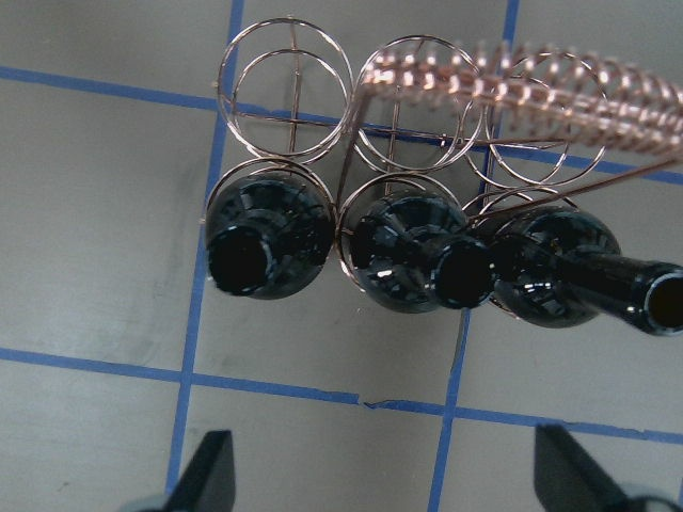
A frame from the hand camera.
depth gap the surface at (401, 330) vs the surface at (574, 105) = 31.8 cm
depth gap the surface at (594, 186) vs the surface at (607, 312) = 22.3 cm
depth gap the surface at (433, 348) vs the surface at (634, 289) = 24.9 cm
distance from camera to the surface at (183, 61) = 42.0 cm
true distance the surface at (401, 330) to the surface at (183, 61) = 30.1 cm
